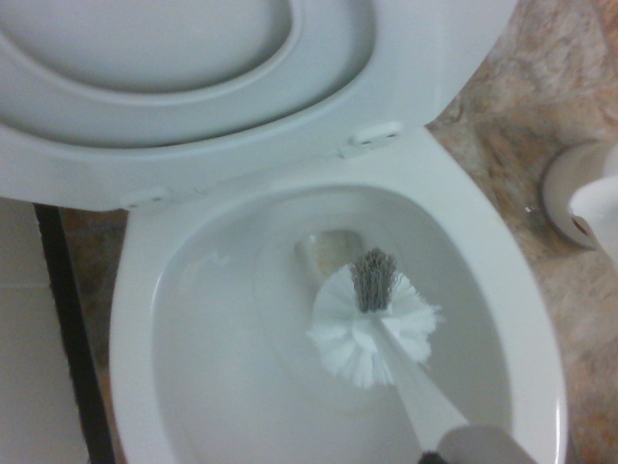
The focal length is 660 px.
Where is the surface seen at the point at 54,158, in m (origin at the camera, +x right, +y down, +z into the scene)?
(-0.160, -0.046, 0.424)

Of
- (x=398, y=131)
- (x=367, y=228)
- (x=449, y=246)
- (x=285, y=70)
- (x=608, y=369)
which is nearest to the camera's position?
(x=285, y=70)

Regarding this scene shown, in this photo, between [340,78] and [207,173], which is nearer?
[340,78]

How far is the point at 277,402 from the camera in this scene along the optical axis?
0.671 m

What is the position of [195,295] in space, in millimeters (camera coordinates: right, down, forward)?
(-104, 58, 613)

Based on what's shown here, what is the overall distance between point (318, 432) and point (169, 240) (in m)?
0.257

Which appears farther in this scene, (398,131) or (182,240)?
(182,240)

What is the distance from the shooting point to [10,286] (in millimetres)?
799

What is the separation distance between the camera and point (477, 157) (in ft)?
2.904

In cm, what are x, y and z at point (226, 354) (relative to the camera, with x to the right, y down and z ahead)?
(-8.0, 11.9, 64.7)

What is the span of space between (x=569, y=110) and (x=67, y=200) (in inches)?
26.03

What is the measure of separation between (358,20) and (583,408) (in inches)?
26.54

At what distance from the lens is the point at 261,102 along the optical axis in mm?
421

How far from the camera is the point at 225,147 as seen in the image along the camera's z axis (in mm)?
457

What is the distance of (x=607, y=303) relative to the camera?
0.845 metres

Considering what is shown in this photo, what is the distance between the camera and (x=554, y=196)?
0.838m

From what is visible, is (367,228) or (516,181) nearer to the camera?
(367,228)

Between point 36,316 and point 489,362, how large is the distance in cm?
56.3

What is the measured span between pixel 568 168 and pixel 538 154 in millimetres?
67

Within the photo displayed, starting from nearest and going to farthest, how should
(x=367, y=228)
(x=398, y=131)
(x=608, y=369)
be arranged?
(x=398, y=131)
(x=367, y=228)
(x=608, y=369)

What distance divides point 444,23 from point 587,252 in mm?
591

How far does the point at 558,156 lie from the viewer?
2.851ft

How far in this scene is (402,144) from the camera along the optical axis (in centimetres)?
53.0
